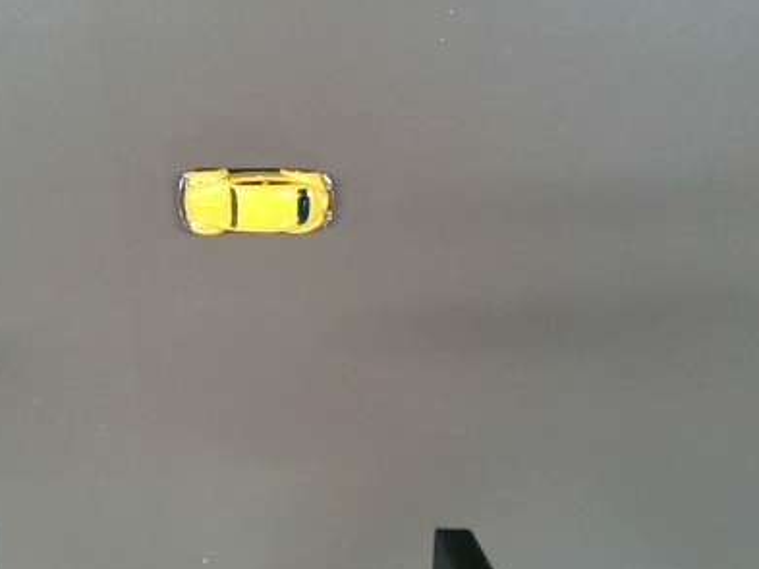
Measured from the camera, the yellow beetle car is 53 cm away.
Physically, the yellow beetle car is about 11 cm in length.
Measured across, the yellow beetle car comes to 5 cm.
